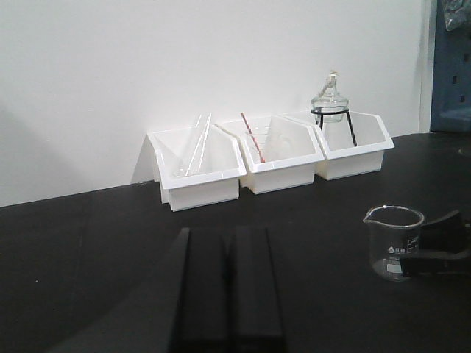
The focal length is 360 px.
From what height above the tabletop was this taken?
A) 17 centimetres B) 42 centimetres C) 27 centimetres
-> C) 27 centimetres
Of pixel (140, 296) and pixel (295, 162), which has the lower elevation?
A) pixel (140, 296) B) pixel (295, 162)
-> B) pixel (295, 162)
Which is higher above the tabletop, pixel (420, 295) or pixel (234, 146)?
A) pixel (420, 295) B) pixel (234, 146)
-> B) pixel (234, 146)
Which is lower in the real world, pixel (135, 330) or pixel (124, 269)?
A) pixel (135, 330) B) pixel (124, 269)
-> B) pixel (124, 269)
